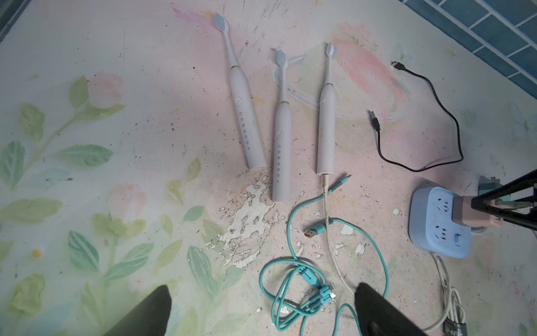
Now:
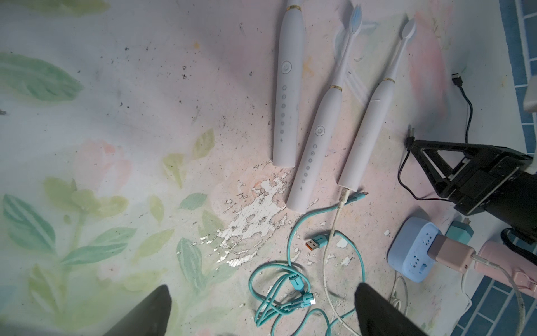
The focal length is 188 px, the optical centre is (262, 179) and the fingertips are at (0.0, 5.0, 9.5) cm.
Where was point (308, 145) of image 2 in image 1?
[275, 148]
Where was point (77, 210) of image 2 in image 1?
[112, 235]
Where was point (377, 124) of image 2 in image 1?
[330, 116]
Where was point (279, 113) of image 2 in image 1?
[242, 131]
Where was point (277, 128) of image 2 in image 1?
[245, 142]
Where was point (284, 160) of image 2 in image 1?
[255, 162]
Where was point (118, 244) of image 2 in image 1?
[141, 258]
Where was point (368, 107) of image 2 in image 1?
[320, 108]
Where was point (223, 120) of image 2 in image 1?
[204, 149]
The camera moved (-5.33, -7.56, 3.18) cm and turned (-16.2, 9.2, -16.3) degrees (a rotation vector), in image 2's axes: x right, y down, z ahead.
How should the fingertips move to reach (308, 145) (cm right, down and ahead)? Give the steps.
In image 1: (275, 148)
Lens distortion: small
Without the rotation = (275, 148) rotated by (16.2, -9.2, 16.3) degrees = (262, 91)
Parallax in y = 91 - 145 = -54 px
Pixels from centre = 91 - 179 = -88 px
Depth = (focal length * move down - pixels from centre * move ahead) / parallax = (188 * (-7.56) - (-88) * 3.18) / (-54) = (-1421.28 - (-279.84)) / (-54) = -1141.44 / (-54) = 21.1 cm
Right of the camera ~ 5.2 cm
Down from the camera ~ -3.6 cm
Offset = (right, down, depth) - fingertips = (5.2, -3.6, 21.1) - (0.0, 5.0, 9.5) = (5.2, -8.6, 11.6) cm
Is that point where the fingertips would close? no
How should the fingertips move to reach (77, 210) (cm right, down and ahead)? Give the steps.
In image 1: (112, 235)
Lens distortion: small
Without the rotation = (112, 235) rotated by (16.2, -9.2, 16.3) degrees = (54, 130)
Parallax in y = 130 - 210 = -80 px
Pixels from centre = 130 - 179 = -49 px
Depth = (focal length * move down - pixels from centre * move ahead) / parallax = (188 * (-7.56) - (-49) * 3.18) / (-80) = (-1421.28 - (-155.82)) / (-80) = -1265.46 / (-80) = 15.8 cm
Right of the camera ~ -15.6 cm
Down from the camera ~ 2.4 cm
Offset = (right, down, depth) - fingertips = (-15.6, 2.4, 15.8) - (0.0, 5.0, 9.5) = (-15.6, -2.6, 6.3) cm
Is that point where the fingertips would close? no
